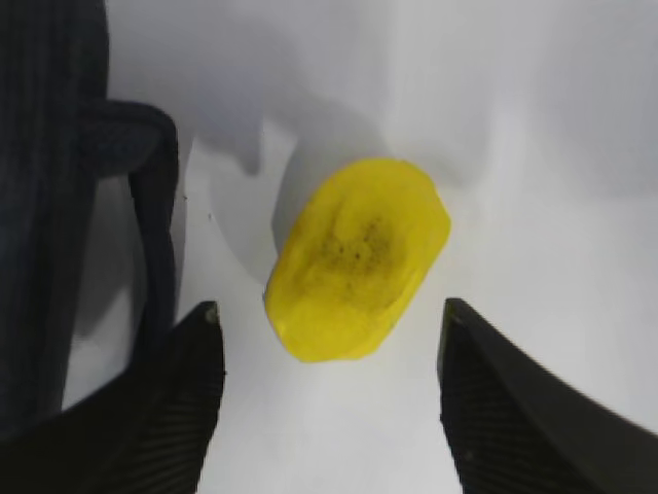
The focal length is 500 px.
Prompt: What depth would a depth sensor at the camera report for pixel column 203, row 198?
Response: About 19.7 centimetres.

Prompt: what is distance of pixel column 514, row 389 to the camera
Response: About 8.1 centimetres.

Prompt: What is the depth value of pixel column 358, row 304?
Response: About 14.0 centimetres.

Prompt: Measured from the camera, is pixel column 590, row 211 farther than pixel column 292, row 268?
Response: Yep.

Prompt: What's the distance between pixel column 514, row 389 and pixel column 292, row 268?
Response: About 7.7 centimetres.

